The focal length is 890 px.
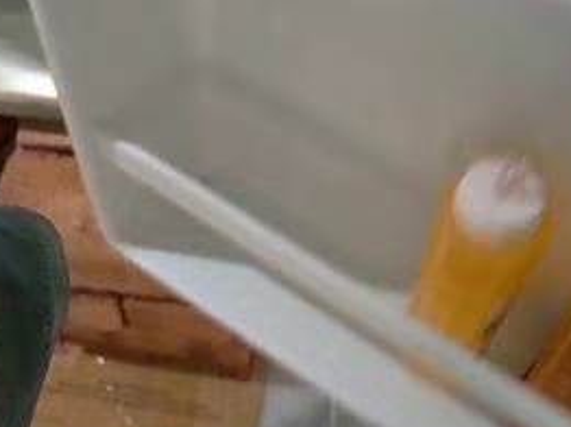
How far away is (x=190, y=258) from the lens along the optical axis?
53.9cm

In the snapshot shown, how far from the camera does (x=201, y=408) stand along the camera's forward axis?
82.0 cm

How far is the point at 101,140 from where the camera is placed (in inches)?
18.99

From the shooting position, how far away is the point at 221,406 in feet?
2.696

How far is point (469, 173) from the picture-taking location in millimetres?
404

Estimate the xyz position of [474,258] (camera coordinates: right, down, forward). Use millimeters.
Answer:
(87, 21, 408)

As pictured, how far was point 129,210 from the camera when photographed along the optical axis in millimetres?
520

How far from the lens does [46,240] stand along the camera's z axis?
0.325 feet

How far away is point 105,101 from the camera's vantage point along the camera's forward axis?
463 mm

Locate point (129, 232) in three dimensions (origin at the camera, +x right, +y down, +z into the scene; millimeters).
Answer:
(-95, 12, 535)

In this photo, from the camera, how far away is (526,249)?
0.402 metres

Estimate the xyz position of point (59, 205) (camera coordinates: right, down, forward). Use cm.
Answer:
(-18.1, -0.6, 70.6)
